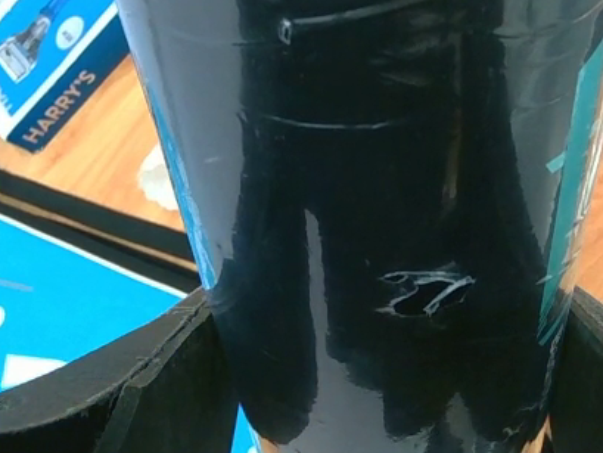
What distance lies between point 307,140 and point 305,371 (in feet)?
0.14

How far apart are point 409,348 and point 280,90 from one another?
0.04m

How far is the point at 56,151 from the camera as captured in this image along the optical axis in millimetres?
545

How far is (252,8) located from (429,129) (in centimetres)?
2.3

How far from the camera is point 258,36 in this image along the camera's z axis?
2.69 inches

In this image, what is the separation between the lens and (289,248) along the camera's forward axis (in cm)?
8.6

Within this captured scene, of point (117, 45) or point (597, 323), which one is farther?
point (117, 45)

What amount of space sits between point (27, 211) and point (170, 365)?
483mm

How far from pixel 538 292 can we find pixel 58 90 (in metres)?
0.50

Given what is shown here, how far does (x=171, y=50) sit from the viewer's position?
0.07m

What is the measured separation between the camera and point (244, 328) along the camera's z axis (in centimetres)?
10.4

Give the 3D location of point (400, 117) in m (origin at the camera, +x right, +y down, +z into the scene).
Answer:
(0.011, -0.012, 0.071)

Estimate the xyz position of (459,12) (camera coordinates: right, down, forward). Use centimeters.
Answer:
(1.6, -2.2, 6.3)

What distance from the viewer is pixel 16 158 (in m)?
0.56

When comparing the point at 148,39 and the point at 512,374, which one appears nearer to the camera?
the point at 148,39

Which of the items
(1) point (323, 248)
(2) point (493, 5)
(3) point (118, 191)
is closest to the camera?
(2) point (493, 5)

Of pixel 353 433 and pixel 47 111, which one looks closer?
pixel 353 433

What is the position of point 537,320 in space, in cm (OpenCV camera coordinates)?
(3.7, 1.5, 9.6)

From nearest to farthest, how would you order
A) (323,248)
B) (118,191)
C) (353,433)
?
1. (323,248)
2. (353,433)
3. (118,191)

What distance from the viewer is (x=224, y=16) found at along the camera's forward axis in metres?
0.07

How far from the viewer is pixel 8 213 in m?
0.53

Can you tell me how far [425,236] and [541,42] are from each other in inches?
1.10

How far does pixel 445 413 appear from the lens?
9.9 cm
